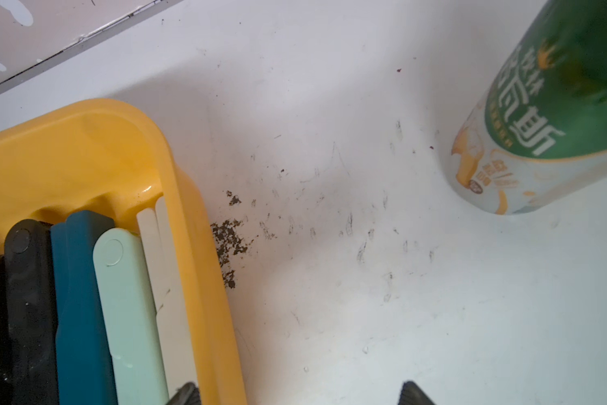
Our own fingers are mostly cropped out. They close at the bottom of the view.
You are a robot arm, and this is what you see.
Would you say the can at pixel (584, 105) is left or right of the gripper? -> Right
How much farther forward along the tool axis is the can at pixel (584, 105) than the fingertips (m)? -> Approx. 0.035m
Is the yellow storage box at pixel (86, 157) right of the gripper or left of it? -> Left
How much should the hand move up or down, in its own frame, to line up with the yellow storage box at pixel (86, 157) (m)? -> Up 0.054m
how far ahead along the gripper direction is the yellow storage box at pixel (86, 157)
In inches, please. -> Approx. 4.3in
